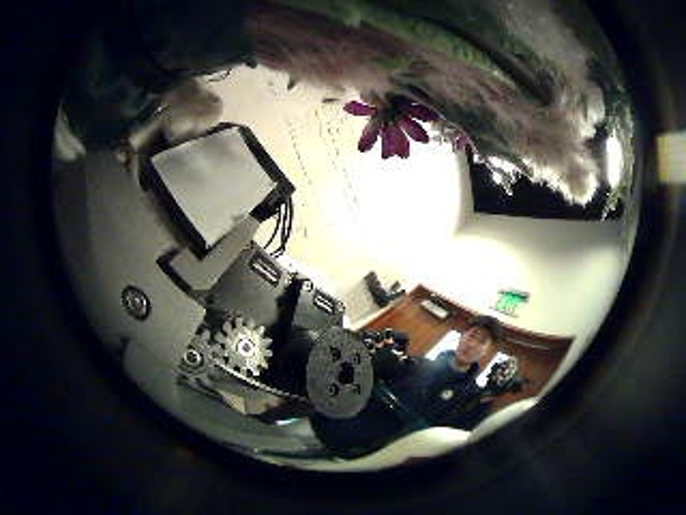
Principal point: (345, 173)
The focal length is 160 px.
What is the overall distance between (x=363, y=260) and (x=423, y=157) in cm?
110.6

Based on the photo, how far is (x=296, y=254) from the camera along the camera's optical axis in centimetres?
101.3

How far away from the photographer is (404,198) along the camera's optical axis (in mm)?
1376

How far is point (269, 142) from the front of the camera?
98.6 centimetres

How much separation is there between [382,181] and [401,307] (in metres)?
1.17

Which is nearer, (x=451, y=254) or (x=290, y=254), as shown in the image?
(x=290, y=254)

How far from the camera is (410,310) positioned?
3.601 feet

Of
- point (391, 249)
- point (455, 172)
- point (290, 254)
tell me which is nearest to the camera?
point (290, 254)

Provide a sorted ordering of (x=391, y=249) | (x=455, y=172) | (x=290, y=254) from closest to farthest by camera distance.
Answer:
(x=290, y=254)
(x=391, y=249)
(x=455, y=172)

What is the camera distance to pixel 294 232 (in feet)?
3.33

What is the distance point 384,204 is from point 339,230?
0.42m

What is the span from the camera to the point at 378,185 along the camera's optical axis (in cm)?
127.7

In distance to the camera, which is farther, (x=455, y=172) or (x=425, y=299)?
(x=455, y=172)

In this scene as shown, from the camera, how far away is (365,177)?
48.72 inches

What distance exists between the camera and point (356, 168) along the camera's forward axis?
3.979 ft

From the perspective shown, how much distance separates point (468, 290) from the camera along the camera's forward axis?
993 mm

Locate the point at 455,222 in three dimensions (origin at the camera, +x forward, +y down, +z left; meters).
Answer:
(1.692, 0.585, -1.337)

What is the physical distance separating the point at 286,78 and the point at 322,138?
53.9 centimetres

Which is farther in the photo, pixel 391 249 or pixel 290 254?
pixel 391 249

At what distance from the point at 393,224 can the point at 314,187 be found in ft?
2.42

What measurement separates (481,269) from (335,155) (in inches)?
68.45

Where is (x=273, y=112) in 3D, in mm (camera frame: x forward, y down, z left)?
(1005, -415, 489)

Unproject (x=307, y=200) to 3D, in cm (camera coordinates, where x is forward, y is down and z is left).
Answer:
(106.0, 17.8, 25.3)
